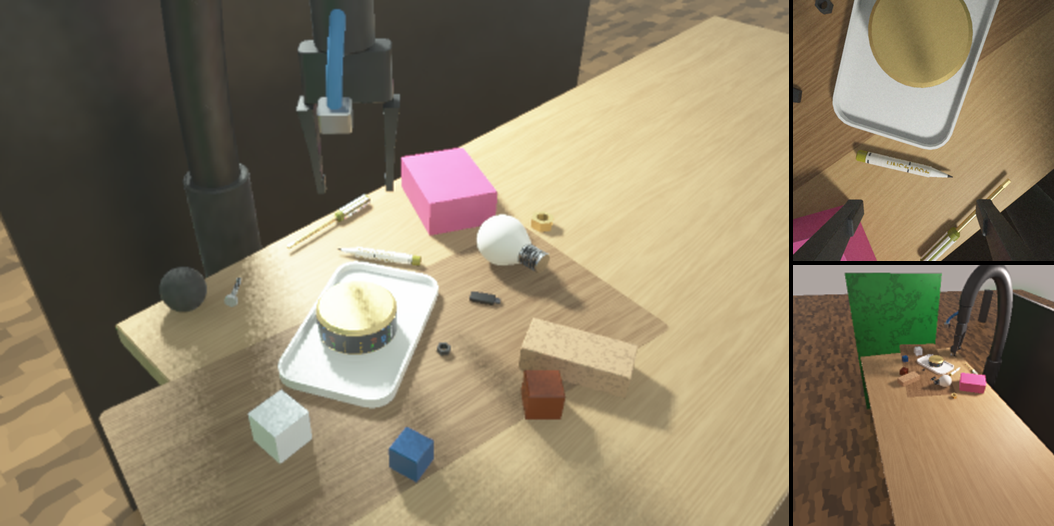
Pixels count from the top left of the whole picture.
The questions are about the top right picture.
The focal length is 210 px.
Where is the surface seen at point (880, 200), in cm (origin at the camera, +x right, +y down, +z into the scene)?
(-4.8, 7.9, 24.5)

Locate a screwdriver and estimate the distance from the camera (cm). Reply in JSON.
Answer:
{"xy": [955, 231], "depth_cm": 23.7}

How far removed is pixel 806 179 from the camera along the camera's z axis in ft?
0.80

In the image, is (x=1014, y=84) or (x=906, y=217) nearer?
(x=1014, y=84)

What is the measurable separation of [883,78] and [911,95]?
0.03 m

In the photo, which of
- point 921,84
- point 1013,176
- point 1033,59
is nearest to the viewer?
point 921,84

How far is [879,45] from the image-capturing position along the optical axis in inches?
6.79

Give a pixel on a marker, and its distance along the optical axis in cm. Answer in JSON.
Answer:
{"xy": [899, 164], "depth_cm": 22.2}

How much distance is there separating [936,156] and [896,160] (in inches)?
1.69

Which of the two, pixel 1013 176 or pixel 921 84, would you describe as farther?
pixel 1013 176

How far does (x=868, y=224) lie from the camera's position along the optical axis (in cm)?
25.2

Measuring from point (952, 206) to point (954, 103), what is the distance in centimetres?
11.8

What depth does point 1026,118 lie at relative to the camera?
0.711 ft

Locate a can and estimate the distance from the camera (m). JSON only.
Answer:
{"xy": [920, 39], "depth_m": 0.170}

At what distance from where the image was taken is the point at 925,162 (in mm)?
232

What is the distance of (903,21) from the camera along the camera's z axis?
16.8 cm

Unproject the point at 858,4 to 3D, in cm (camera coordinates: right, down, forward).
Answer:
(-5.8, -11.3, 19.4)

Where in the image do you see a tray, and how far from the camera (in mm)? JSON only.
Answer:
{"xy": [896, 101], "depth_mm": 216}

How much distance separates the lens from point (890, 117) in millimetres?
220

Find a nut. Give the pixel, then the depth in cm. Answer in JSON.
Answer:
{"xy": [825, 10], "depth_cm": 19.8}

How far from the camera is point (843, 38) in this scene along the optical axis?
20.9 cm

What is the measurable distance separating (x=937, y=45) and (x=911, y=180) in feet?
0.47
